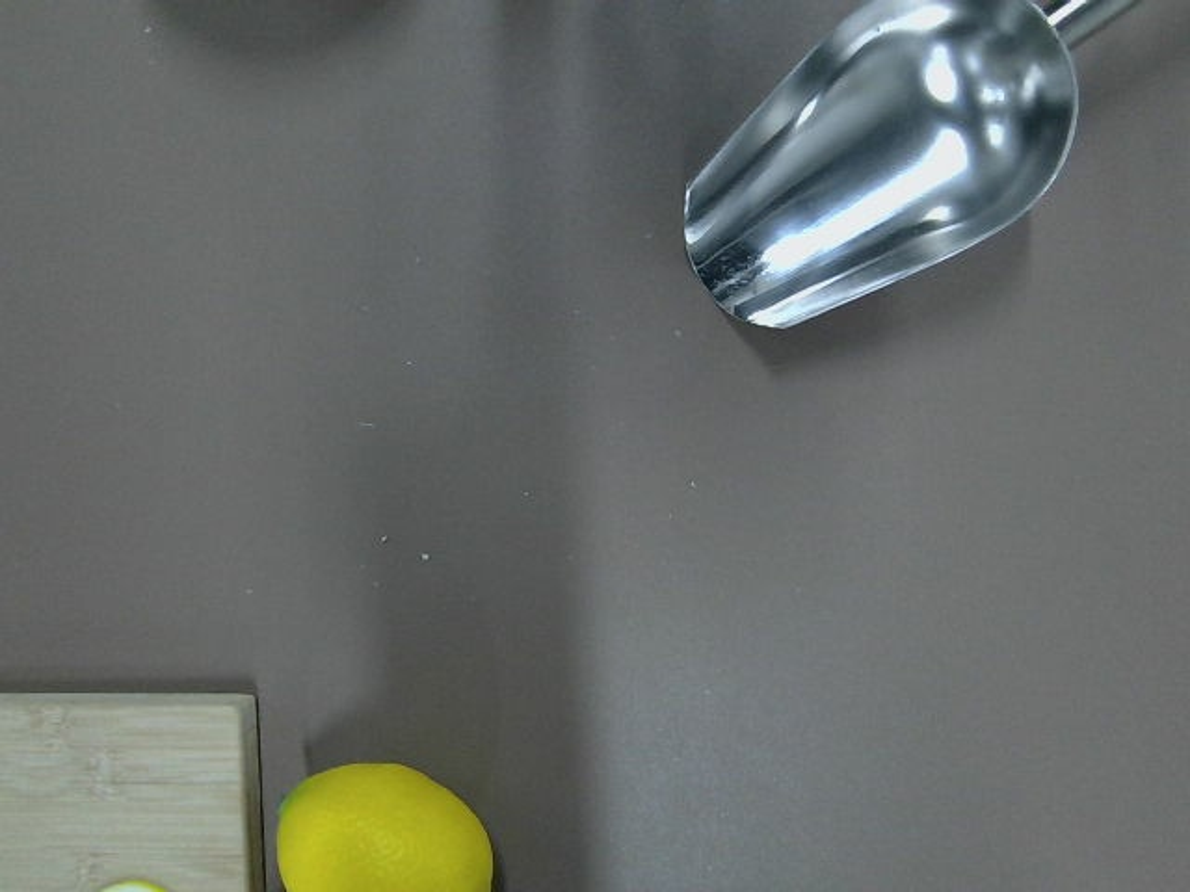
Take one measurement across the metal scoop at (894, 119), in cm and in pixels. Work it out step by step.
Physical size ≈ 9.6 cm
Opposite edges: (819, 44), (1001, 225)
Size in pixels = √((1001 − 819)² + (225 − 44)²) = 257 px
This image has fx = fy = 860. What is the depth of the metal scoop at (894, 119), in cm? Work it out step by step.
Depth = focal length × physical size ÷ size in pixels = 860 × 9.6 ÷ 257 = 32.1 cm
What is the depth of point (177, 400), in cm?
38.0
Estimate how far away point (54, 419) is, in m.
0.385
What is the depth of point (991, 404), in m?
0.349
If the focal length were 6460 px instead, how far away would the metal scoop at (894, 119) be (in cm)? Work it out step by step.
Depth = focal length × physical size ÷ size in pixels = 6460 × 9.6 ÷ 257 = 241.3 cm
